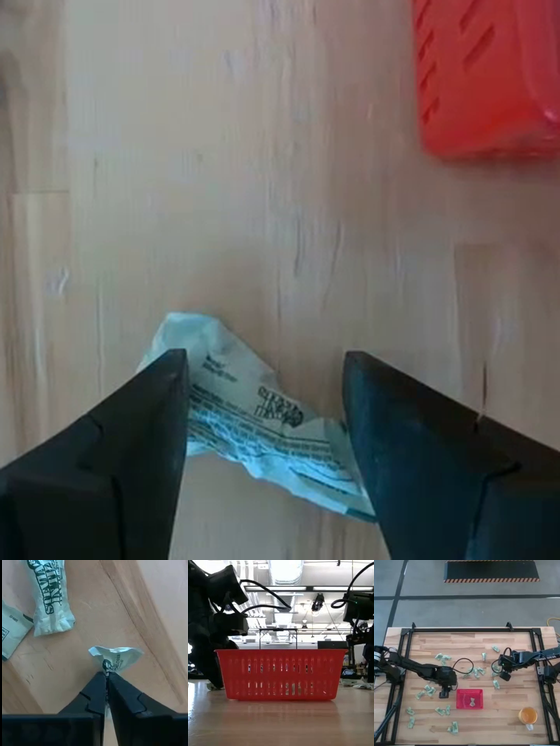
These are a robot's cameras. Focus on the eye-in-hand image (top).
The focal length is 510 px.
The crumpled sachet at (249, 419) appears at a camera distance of 4.2 inches.
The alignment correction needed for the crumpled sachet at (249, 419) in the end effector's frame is 0.2 inches to the left and 0.3 inches down.
